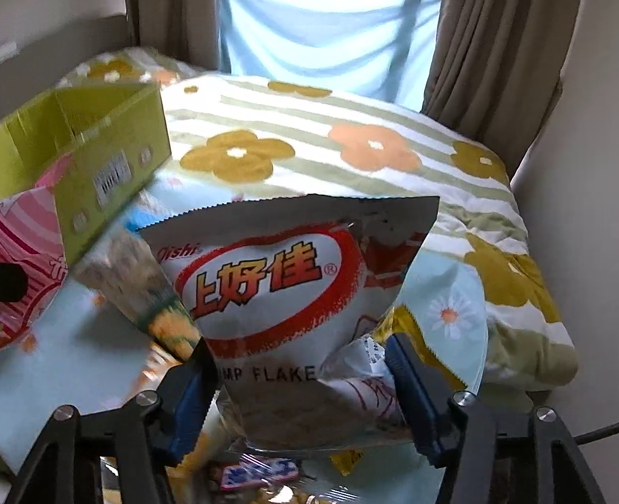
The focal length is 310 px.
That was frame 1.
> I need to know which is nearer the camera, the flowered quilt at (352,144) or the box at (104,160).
the box
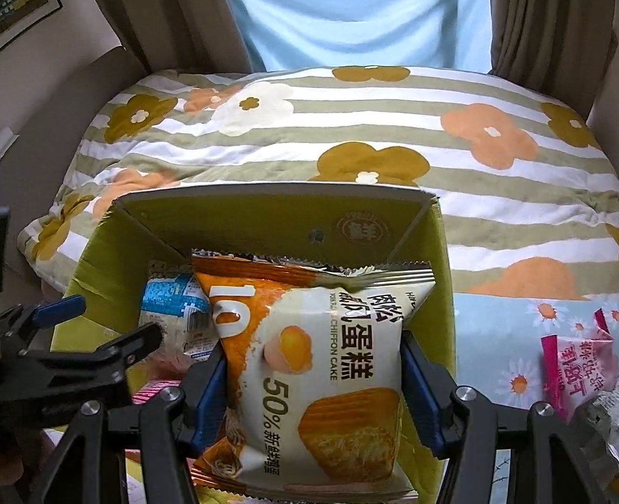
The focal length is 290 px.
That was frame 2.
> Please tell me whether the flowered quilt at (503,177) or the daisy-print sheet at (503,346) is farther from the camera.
the flowered quilt
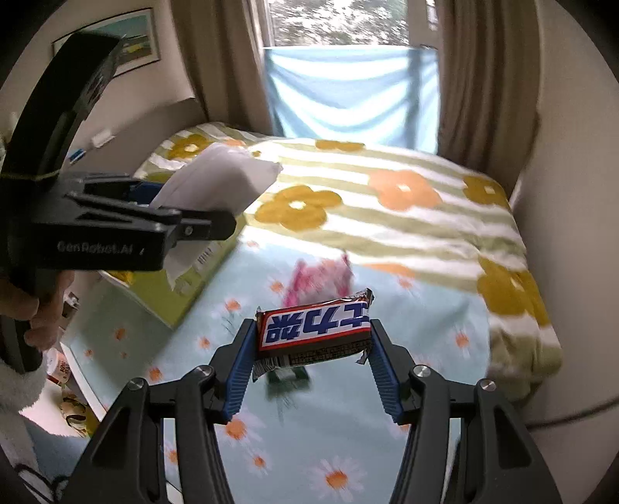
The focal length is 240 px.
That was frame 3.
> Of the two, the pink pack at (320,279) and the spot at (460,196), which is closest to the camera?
the pink pack at (320,279)
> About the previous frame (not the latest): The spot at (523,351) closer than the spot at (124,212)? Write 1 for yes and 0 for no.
1
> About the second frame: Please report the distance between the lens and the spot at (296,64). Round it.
47 inches
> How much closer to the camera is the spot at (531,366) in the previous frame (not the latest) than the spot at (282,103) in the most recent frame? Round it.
45 inches
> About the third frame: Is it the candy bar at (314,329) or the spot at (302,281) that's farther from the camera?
the spot at (302,281)
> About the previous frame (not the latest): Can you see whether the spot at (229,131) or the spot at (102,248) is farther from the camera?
the spot at (229,131)
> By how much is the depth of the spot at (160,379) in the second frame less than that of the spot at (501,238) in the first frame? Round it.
17 inches
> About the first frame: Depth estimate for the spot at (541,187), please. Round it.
34 inches
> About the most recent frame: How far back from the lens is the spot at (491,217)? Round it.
26 inches
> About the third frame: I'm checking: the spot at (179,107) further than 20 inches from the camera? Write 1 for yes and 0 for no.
1
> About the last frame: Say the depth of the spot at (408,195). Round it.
31 inches
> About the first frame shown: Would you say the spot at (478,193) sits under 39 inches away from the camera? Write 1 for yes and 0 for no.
1
